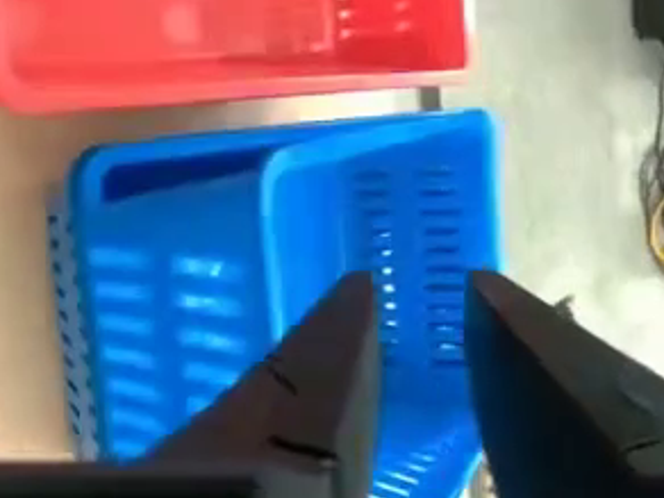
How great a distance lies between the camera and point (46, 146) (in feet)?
0.725

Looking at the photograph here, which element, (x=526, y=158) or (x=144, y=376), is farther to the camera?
(x=526, y=158)

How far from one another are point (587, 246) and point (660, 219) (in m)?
0.520

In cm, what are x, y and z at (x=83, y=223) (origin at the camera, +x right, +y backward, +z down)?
(-6.7, -20.4, -0.7)

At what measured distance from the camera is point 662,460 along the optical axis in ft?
0.184

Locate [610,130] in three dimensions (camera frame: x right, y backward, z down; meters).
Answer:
(0.902, -2.334, -0.382)

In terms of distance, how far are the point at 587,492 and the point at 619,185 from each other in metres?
2.551

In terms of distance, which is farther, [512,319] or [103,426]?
[103,426]

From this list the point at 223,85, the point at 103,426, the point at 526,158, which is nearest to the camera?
the point at 223,85

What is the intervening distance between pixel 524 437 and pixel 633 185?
2.624m

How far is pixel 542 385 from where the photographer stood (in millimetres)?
73

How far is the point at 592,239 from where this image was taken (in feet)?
7.611

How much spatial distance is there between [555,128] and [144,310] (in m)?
2.076

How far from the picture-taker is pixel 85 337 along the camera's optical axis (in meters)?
0.218

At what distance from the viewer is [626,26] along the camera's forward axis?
2.350 metres

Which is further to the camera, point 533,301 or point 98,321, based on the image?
point 98,321

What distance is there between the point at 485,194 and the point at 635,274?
2.482m

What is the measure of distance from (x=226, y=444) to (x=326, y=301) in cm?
3.4

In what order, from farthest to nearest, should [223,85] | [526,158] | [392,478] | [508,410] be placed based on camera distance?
1. [526,158]
2. [392,478]
3. [223,85]
4. [508,410]

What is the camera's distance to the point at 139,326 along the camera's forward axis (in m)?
0.204

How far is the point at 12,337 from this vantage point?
0.734ft

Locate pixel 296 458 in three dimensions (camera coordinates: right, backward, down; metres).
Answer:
(-0.003, -0.061, 0.017)

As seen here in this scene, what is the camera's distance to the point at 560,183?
7.080ft
